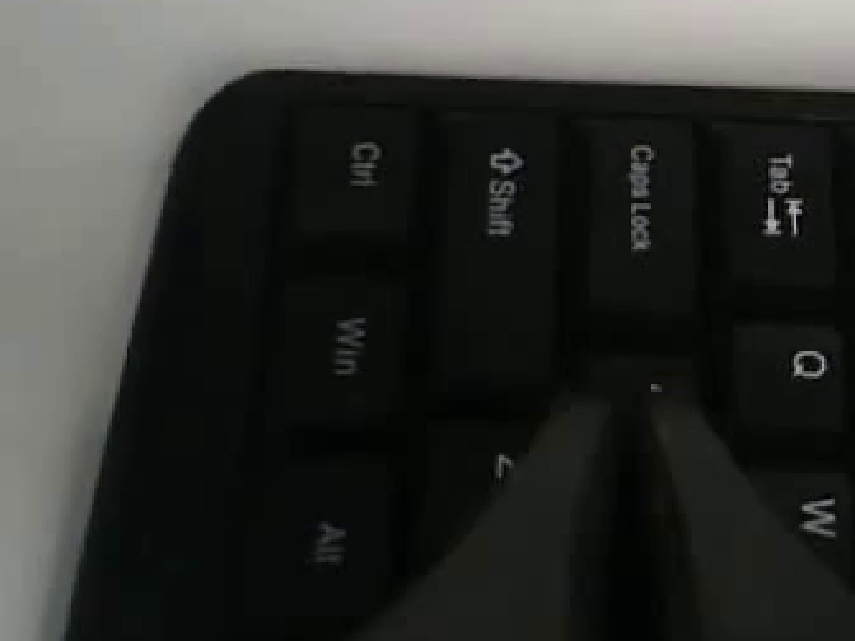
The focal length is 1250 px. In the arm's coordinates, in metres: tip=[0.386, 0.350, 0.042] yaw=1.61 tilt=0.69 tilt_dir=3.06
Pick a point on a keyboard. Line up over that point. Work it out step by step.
Keyboard: at (382, 199)
Spot straight below the gripper: (573, 570)
Gap right in the image ≈ -0.027 m
Gap up in the image ≈ 0.046 m
Image right, in the arm's axes = (cos(yaw), sin(yaw)) = (cos(1.61), sin(1.61)) = (-0.039, 0.999)
Image up, in the arm's axes = (-sin(yaw), cos(yaw)) = (-0.999, -0.039)
Move = gap right × image right + gap up × image up = -0.027 × (-0.039, 0.999) + 0.046 × (-0.999, -0.039) = (-0.045, -0.029) m
Target = tip + move = (0.386, 0.350) + (-0.045, -0.029) = (0.341, 0.321) m
Length of the move = √((-0.045)² + (-0.029)²) = 0.054 m
Already lined up (within 0.02 m)? 0.054 ≥ 0.02, so no
